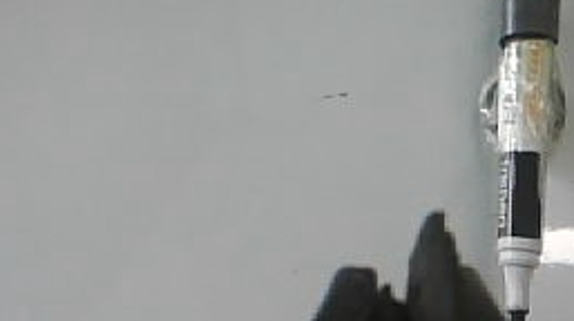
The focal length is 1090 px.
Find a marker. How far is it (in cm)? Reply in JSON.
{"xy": [525, 121], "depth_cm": 35.2}
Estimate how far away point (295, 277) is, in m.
0.369
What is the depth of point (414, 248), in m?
0.363
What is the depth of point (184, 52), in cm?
38.4
